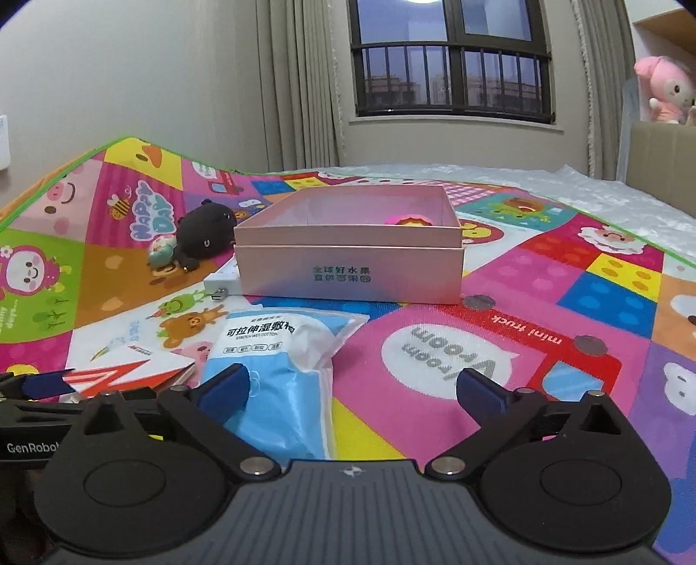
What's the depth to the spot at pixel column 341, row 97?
About 1.85 meters

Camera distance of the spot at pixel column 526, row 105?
About 1.68 meters

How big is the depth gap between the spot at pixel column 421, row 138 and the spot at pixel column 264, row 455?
About 1.83 meters

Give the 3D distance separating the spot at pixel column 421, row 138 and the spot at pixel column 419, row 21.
About 0.89 meters

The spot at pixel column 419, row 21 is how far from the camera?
About 1.58 meters

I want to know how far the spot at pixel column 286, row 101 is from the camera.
About 1.83 meters

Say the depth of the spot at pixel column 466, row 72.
About 1.68 meters

